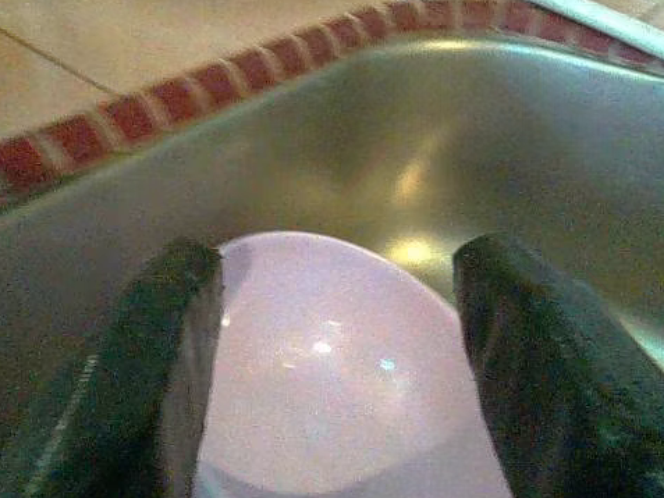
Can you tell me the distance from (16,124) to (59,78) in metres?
0.034

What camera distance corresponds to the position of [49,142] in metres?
0.169

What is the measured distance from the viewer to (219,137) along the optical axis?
212 mm

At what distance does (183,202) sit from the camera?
0.685 ft

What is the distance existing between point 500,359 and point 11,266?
146mm

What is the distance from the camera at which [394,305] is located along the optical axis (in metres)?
0.248

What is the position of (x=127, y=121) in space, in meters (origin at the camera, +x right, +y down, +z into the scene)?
(-0.070, -0.044, 0.184)

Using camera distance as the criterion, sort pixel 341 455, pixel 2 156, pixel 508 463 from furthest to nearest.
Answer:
pixel 341 455 → pixel 2 156 → pixel 508 463

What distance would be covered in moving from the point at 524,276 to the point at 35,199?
145 mm

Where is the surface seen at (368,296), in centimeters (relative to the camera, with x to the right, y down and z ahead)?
(1.5, 2.1, 24.7)

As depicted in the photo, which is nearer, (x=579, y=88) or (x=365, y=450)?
(x=365, y=450)

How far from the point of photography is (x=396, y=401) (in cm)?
22.8

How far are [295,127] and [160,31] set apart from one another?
7.4 cm

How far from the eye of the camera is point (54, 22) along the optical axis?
0.241m

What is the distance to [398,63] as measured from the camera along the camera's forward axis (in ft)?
0.876

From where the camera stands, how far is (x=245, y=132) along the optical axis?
222 millimetres

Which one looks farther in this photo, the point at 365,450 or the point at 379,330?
the point at 379,330

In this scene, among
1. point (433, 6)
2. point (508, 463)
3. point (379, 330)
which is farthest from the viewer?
point (433, 6)

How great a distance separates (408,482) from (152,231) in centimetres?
12.9

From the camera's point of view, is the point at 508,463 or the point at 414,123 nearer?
the point at 508,463

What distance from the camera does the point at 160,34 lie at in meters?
0.235

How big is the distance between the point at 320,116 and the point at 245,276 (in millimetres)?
82

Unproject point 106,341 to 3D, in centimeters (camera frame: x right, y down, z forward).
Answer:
(-2.7, 1.1, 6.5)
